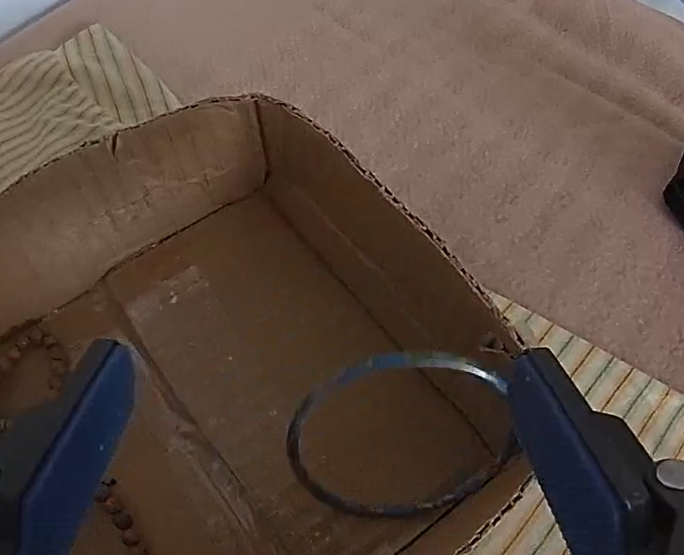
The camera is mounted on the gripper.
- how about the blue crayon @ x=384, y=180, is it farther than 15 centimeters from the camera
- I can't find the blue crayon in this picture.
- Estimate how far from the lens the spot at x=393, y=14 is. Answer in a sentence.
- The spot at x=393, y=14 has a depth from the camera of 34.4 centimeters.
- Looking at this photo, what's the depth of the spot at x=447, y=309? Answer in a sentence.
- The z-distance from the camera to the spot at x=447, y=309 is 18.6 centimeters.
